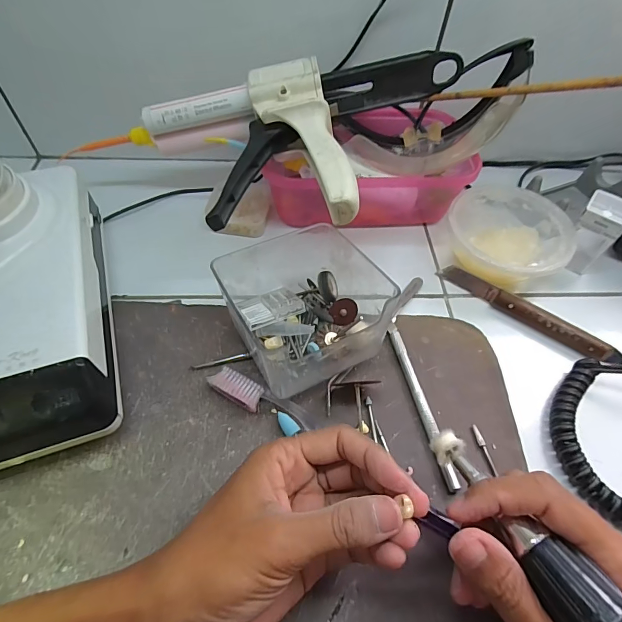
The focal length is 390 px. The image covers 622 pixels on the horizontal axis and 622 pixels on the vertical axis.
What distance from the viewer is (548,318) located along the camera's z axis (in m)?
0.312

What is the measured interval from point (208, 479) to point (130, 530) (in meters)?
0.049

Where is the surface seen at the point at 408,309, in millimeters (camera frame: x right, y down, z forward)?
(81, -1, 326)

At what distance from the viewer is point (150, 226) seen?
37.9 centimetres

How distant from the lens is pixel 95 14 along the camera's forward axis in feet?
1.836

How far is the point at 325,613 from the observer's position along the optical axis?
20.8 cm

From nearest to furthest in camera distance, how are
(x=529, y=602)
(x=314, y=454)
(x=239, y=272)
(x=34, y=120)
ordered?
(x=529, y=602)
(x=314, y=454)
(x=239, y=272)
(x=34, y=120)

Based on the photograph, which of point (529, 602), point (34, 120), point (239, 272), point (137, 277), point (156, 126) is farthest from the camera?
point (34, 120)

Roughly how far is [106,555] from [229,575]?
0.337 feet

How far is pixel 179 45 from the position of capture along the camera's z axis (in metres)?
0.649

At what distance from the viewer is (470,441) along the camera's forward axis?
26.5 centimetres

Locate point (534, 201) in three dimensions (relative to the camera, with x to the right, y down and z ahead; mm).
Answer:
(203, -100, 354)

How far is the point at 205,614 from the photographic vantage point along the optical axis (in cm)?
15.7

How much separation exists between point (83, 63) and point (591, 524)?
2.487 ft

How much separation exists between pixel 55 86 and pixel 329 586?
2.237 feet

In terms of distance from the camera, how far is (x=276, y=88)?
11.86 inches

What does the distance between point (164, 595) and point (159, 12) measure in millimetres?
759

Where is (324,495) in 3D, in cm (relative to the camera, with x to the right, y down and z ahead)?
(0.7, 10.3, 21.8)

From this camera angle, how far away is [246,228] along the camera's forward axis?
1.188ft

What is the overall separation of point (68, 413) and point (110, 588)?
0.090 m

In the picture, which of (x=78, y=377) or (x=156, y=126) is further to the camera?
(x=156, y=126)

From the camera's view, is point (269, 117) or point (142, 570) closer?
point (142, 570)

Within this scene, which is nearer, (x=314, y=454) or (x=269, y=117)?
(x=314, y=454)
